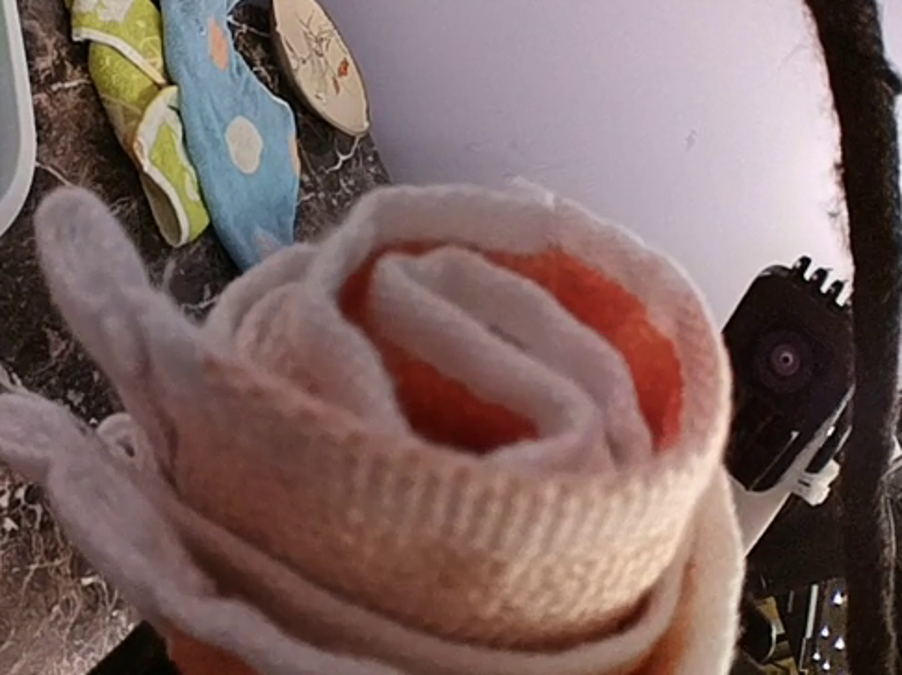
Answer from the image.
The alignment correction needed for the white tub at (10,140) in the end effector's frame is 6.2 inches to the left and 2.0 inches up.
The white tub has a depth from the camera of 8.3 inches.
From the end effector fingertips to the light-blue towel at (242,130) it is 16.8 inches.
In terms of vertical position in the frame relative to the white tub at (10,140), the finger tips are further down.
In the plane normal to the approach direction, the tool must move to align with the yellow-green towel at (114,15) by 7.8 inches to the left and 3.8 inches up.
